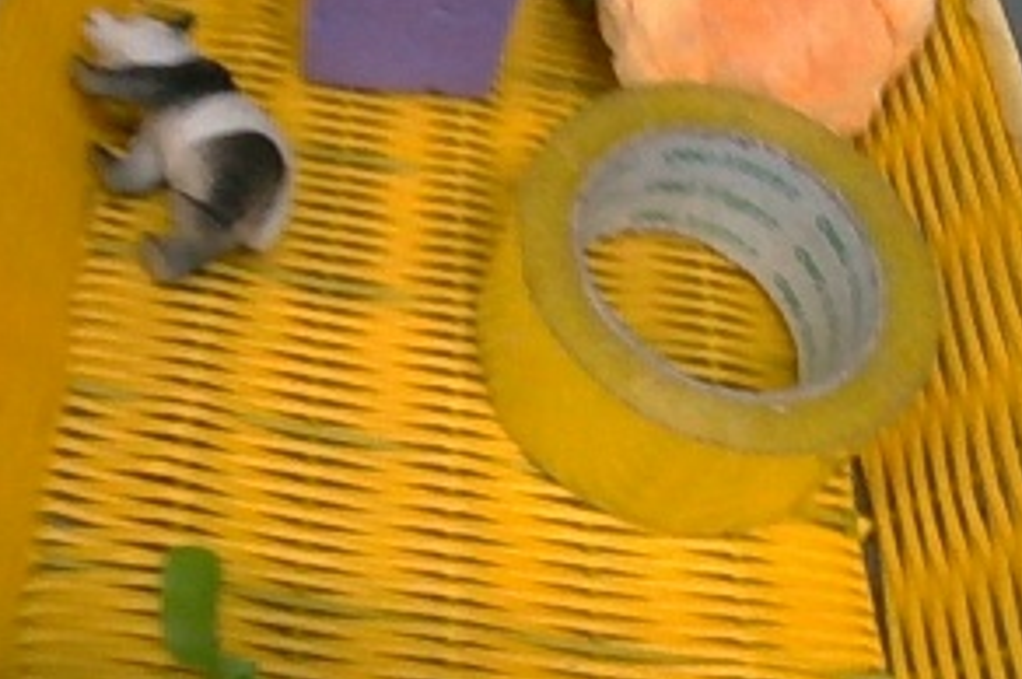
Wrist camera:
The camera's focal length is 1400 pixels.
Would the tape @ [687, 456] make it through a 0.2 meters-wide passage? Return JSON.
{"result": true}
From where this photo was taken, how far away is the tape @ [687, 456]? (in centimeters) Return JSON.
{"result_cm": 32.4}
